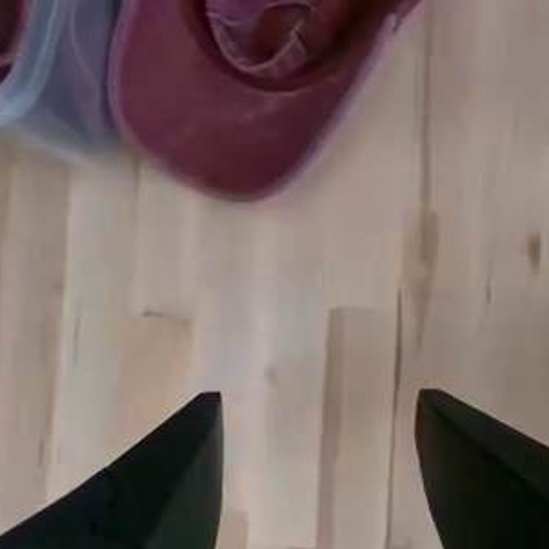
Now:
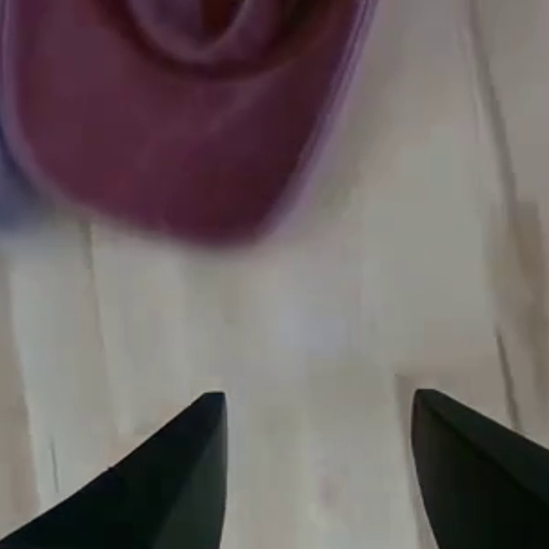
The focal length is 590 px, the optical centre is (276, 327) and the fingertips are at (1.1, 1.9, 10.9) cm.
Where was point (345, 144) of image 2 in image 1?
[331, 151]
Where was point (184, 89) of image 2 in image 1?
[233, 89]
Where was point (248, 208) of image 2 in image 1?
[260, 177]
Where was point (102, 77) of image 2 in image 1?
[180, 66]
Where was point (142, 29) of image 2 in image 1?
[215, 43]
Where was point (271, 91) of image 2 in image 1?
[292, 104]
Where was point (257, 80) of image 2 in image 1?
[283, 95]
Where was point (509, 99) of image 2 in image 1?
[436, 148]
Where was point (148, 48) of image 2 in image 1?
[216, 56]
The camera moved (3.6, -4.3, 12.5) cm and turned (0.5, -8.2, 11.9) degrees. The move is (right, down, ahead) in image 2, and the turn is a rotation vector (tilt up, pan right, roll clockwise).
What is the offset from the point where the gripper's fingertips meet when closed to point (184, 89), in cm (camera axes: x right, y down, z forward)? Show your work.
Match in image 1: (233, 89)
Lens distortion: small
Without the rotation = (233, 89) rotated by (-0.5, 8.2, -11.9) degrees = (270, 101)
Parallax in x = 270 - 184 = 86 px
Pixels from centre = 270 - 276 = -6 px
Depth = (focal length * move right - pixels from centre * move ahead) / parallax = (590 * 3.6 - (-6) * 12.5) / 86 = (2124 - (-75)) / 86 = 2199 / 86 = 25.6 cm
Right of the camera = (x - centre x) * depth / focal length = (184 - 276) * 25.6 / 590 = -4.0 cm
Down from the camera = (y - centre y) * depth / focal length = (89 - 327) * 25.6 / 590 = -10.3 cm
Offset = (right, down, depth) - fingertips = (-4.0, -10.3, 25.6) - (1.1, 1.9, 10.9) = (-5.1, -12.2, 14.7) cm
Between the fingers? no
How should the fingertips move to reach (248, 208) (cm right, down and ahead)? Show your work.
Match in image 1: (260, 177)
Lens distortion: small
Without the rotation = (260, 177) rotated by (-0.5, 8.2, -11.9) degrees = (314, 180)
Parallax in x = 314 - 248 = 66 px
Pixels from centre = 314 - 276 = 38 px
Depth = (focal length * move right - pixels from centre * move ahead) / parallax = (590 * 3.6 - 38 * 12.5) / 66 = (2124 - 475) / 66 = 1649 / 66 = 25.0 cm
Right of the camera = (x - centre x) * depth / focal length = (248 - 276) * 25.0 / 590 = -1.2 cm
Down from the camera = (y - centre y) * depth / focal length = (208 - 327) * 25.0 / 590 = -5.0 cm
Offset = (right, down, depth) - fingertips = (-1.2, -5.0, 25.0) - (1.1, 1.9, 10.9) = (-2.3, -6.9, 14.1) cm
Between the fingers? no
